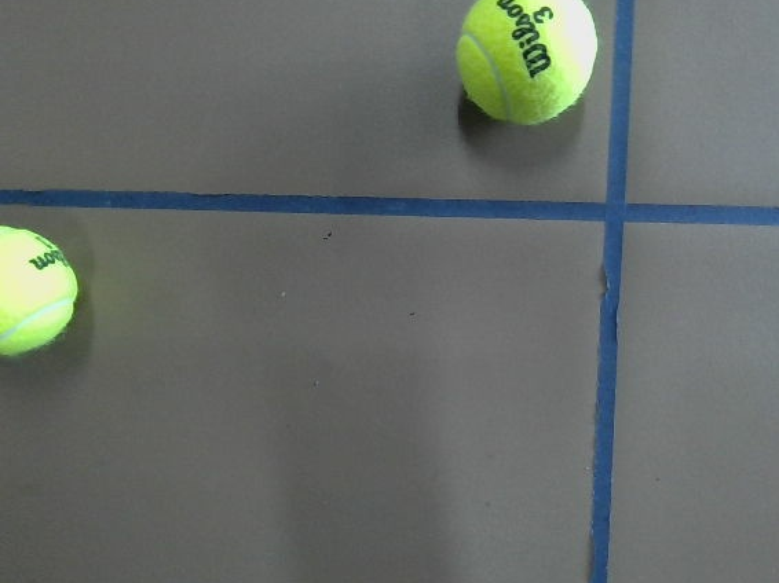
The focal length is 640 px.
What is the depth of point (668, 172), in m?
0.347
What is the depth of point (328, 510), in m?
0.364
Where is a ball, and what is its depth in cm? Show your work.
Pixel: (527, 43)
Edges: (461, 33), (592, 66)
Span in the image = √((592 − 461)² + (66 − 33)²) = 135 px
Physical span ≈ 6.4 cm
Depth = focal length × physical span ÷ span in the image = 640 × 6.4 ÷ 135 = 30.3 cm
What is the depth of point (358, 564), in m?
0.363
